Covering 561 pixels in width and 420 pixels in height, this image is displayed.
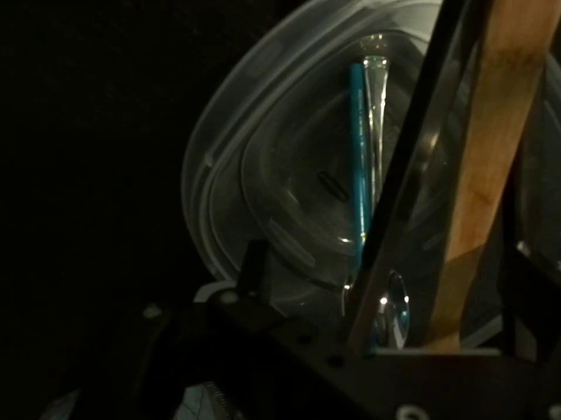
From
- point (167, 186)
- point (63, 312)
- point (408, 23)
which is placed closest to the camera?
point (408, 23)

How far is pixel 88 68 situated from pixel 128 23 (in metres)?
0.032

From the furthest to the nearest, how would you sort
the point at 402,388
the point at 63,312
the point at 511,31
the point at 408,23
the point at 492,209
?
the point at 63,312
the point at 408,23
the point at 492,209
the point at 511,31
the point at 402,388

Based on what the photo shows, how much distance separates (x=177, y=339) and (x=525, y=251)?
4.51 inches

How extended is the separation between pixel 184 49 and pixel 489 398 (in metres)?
0.210

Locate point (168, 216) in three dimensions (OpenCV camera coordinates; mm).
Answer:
(-68, 4, 265)

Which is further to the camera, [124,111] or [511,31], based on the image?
[124,111]

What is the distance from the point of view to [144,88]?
235 millimetres

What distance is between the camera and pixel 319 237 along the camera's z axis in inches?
10.49

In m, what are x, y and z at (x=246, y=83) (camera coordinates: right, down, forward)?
(-0.012, -0.046, 0.158)

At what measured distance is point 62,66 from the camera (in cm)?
23.0

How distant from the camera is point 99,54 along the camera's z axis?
22.8cm

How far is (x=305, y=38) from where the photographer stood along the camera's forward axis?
154 mm

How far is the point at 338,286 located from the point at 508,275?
0.135 meters

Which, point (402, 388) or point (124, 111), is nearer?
point (402, 388)

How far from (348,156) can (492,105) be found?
124mm

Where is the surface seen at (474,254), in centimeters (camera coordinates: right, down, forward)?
(7.0, 1.6, 15.2)

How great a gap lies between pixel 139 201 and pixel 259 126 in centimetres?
8.8

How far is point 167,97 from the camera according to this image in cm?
23.7

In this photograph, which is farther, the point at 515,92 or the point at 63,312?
the point at 63,312

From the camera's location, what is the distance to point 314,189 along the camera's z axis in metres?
0.256

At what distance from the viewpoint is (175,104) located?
23.8 centimetres

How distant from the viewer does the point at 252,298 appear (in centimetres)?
11.9
